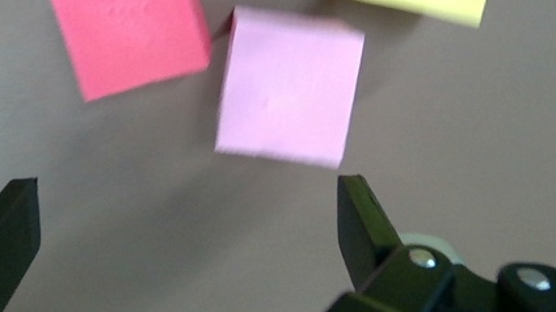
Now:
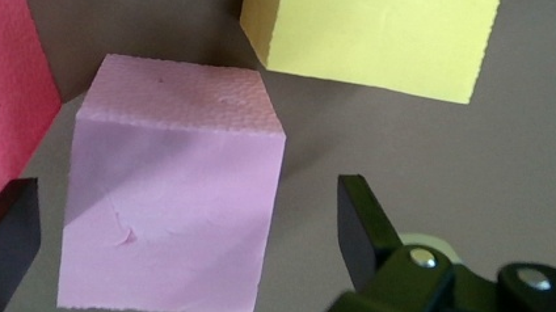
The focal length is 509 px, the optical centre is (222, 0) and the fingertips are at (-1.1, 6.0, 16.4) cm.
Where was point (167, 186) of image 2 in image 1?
[289, 70]
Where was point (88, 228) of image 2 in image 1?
[240, 97]
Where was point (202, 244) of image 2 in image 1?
[310, 107]
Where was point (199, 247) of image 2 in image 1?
[308, 108]
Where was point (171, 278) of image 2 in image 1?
[289, 129]
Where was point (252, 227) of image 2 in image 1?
[342, 94]
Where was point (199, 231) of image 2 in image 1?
[309, 98]
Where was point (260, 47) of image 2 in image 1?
out of view
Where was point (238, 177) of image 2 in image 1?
[333, 64]
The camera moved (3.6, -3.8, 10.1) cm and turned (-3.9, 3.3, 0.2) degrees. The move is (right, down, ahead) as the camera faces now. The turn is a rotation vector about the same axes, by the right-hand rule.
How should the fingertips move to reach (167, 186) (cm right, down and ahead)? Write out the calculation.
Match in image 1: (289, 70)
Lens distortion: small
With the camera's turn undone = (289, 70) rotated by (3.9, -3.3, -0.2) degrees = (259, 34)
Disparity in y = 34 − 186 = -152 px
Pixels from centre = 34 − 0 = 34 px
Depth = (focal length × move down − pixels from centre × move ahead) ÷ disparity = (509 × (-3.8) − 34 × 10.1) ÷ (-152) = (-1934.2 − 343.4) ÷ (-152) = -2277.6 ÷ (-152) = 15.0 cm
Right of the camera = (x − centre x) × depth ÷ focal length = (167 − 222) × 15.0 ÷ 509 = -1.6 cm
Down from the camera = (y − centre y) × depth ÷ focal length = (186 − 0) × 15.0 ÷ 509 = 5.5 cm
From the fingertips = (right, down, depth) − fingertips = (-1.6, 5.5, 15.0) − (-1.1, 6.0, 16.4) = (-0.5, -0.5, -1.4) cm
Between the fingers? yes
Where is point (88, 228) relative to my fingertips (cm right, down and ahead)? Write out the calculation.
Match in image 1: (240, 97)
Lens distortion: small
With the camera's turn undone = (240, 97) rotated by (3.9, -3.3, -0.2) degrees = (211, 61)
Disparity in y = 61 − 228 = -167 px
Pixels from centre = 61 − 0 = 61 px
Depth = (focal length × move down − pixels from centre × move ahead) ÷ disparity = (509 × (-3.8) − 61 × 10.1) ÷ (-167) = (-1934.2 − 616.1) ÷ (-167) = -2550.3 ÷ (-167) = 15.3 cm
Right of the camera = (x − centre x) × depth ÷ focal length = (88 − 222) × 15.3 ÷ 509 = -4.0 cm
Down from the camera = (y − centre y) × depth ÷ focal length = (228 − 0) × 15.3 ÷ 509 = 6.9 cm
From the fingertips = (right, down, depth) − fingertips = (-4.0, 6.9, 15.3) − (-1.1, 6.0, 16.4) = (-2.9, 0.9, -1.1) cm
Between the fingers? maybe
